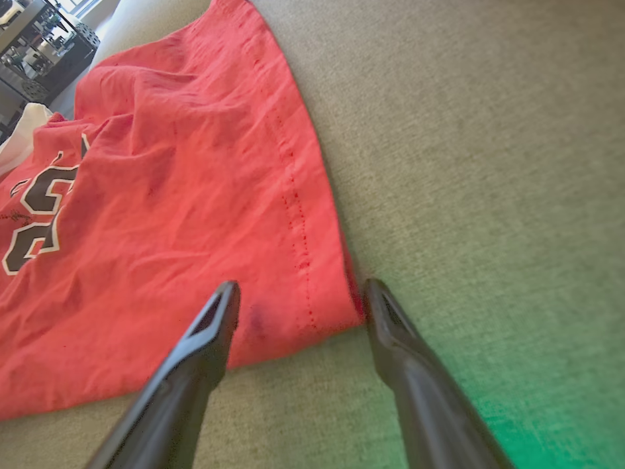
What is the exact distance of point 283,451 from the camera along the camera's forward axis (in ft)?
0.311

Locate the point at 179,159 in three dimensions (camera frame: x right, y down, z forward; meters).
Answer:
(-0.062, -0.035, 0.151)

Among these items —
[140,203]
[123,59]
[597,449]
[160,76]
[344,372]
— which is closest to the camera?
[597,449]

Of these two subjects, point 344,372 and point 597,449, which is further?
point 344,372

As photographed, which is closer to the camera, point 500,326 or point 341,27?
point 500,326

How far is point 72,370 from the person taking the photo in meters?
0.129

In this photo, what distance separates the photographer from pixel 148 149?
0.522 ft

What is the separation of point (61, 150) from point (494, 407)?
11.61 inches

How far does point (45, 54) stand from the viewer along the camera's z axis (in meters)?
2.009

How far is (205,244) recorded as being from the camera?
0.428ft

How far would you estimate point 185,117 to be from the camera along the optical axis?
156 mm

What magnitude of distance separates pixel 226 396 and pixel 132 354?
0.043 meters

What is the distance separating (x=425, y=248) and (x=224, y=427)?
8.6 centimetres

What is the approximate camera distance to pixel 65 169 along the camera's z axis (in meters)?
0.211

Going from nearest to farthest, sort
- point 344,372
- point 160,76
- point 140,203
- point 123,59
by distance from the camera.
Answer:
point 344,372, point 140,203, point 160,76, point 123,59

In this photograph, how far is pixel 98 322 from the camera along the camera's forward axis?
0.134 m

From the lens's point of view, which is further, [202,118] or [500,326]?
[202,118]

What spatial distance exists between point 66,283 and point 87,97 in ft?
0.525

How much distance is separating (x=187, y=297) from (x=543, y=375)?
10.9cm

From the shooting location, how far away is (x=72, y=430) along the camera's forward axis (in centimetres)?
12.6

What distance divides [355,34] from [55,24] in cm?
291.7

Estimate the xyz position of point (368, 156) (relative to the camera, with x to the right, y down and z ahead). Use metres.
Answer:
(0.021, -0.030, 0.126)

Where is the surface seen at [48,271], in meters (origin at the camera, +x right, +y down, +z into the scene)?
(-0.130, 0.018, 0.154)
